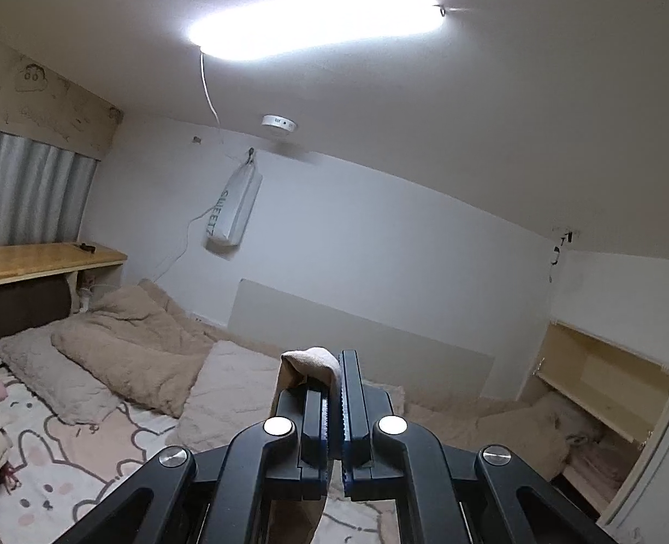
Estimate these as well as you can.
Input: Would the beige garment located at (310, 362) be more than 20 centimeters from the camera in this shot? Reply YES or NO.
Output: NO
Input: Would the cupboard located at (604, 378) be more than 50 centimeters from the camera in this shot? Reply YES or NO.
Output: YES
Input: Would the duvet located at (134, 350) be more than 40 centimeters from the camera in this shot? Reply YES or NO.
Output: YES
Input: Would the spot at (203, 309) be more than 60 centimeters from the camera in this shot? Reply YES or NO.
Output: YES
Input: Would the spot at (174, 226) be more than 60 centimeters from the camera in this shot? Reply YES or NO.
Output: YES
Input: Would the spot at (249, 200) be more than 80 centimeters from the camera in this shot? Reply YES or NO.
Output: YES
